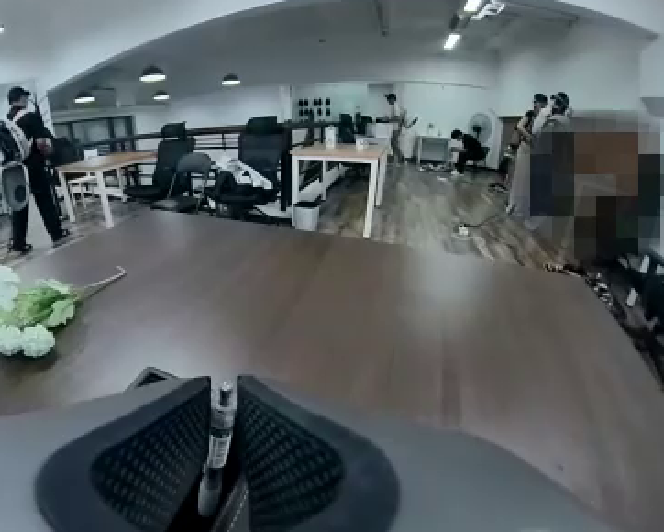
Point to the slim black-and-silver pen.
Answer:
(219, 413)

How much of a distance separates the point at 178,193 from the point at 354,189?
2816mm

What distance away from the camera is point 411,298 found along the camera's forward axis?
1.764 feet

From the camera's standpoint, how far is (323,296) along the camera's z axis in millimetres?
510

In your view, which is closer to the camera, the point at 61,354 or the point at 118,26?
the point at 61,354

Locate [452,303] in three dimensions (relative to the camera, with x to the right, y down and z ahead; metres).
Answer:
(0.221, 0.068, 0.533)

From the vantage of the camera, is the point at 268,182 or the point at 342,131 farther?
the point at 342,131

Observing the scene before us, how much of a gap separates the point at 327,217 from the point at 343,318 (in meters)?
2.854

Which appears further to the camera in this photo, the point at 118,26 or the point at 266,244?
the point at 118,26

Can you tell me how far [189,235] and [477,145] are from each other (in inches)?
269.39

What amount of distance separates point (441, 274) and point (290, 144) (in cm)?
241.1

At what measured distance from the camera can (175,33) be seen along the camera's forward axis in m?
2.216

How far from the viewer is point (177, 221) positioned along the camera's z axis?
74.8 centimetres

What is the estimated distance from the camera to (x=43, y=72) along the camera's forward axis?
239.5 cm

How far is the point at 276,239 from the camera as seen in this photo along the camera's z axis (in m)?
0.694

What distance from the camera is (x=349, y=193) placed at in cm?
423.4

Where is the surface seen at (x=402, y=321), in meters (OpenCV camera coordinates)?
(0.116, 0.090, 0.475)

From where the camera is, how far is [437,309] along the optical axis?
0.514 metres
